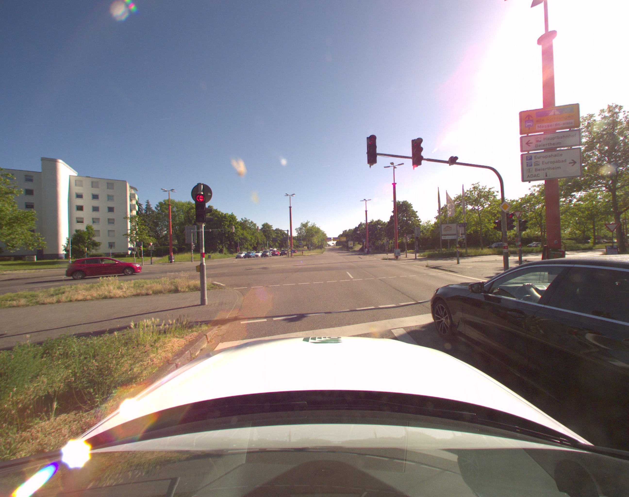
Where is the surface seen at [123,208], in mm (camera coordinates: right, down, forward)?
(-47039, -9102, 56736)

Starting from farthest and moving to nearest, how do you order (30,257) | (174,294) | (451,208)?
(30,257) > (451,208) > (174,294)

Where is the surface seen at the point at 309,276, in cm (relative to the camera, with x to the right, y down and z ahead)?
(-54, 163, 1325)

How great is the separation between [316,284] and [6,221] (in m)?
50.1

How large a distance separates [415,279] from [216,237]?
61104mm

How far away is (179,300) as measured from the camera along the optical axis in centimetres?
756

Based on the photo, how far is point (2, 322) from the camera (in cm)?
564

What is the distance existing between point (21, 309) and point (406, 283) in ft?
43.4

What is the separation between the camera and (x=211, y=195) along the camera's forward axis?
702 centimetres

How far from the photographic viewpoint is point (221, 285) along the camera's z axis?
32.9ft

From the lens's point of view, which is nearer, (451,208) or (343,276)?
(343,276)

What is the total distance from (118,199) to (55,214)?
36.5 feet

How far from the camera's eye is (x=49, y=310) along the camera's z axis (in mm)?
6854

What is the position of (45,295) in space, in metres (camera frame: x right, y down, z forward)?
(-9.57, 1.66, 8.22)

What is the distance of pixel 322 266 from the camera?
20.0 meters

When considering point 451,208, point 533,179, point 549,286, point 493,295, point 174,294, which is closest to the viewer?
point 549,286

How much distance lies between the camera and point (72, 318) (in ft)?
19.0

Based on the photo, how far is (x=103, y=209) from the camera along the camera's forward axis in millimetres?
54787

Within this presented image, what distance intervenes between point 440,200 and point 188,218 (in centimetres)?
7523

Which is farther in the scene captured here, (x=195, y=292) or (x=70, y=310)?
(x=195, y=292)

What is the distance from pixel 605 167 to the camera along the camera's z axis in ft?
70.6

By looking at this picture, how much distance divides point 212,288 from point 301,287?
145 inches
